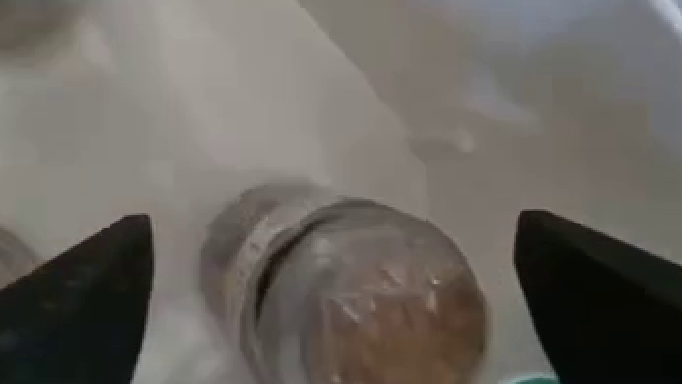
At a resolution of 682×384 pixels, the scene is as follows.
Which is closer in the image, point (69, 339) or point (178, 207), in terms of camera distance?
point (69, 339)

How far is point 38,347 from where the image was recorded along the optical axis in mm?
66

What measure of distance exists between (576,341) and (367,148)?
0.078m

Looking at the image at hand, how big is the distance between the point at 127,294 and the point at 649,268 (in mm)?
71

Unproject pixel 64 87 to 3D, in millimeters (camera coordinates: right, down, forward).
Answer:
(-63, -24, 139)

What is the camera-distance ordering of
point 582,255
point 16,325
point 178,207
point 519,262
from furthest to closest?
point 178,207, point 519,262, point 582,255, point 16,325

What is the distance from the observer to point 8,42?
135 millimetres

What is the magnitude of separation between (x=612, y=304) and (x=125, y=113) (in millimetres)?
106

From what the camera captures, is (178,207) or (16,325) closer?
(16,325)

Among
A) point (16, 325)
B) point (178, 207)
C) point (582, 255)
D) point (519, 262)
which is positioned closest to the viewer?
point (16, 325)

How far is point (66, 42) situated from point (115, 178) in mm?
33

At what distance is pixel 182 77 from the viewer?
14.8 centimetres

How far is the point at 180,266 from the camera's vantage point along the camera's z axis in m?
0.148

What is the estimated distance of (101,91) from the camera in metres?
0.142

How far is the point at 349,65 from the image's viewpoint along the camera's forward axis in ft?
0.527

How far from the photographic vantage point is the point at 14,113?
0.447 ft

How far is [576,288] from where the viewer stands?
9.5 cm

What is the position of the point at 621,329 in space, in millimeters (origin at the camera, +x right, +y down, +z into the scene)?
(34, 17, 86)

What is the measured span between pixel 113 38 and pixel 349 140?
2.43 inches

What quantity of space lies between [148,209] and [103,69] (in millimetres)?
34

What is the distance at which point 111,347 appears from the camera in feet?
0.287

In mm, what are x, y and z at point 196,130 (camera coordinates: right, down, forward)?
(-34, -14, 149)

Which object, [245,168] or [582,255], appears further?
[245,168]
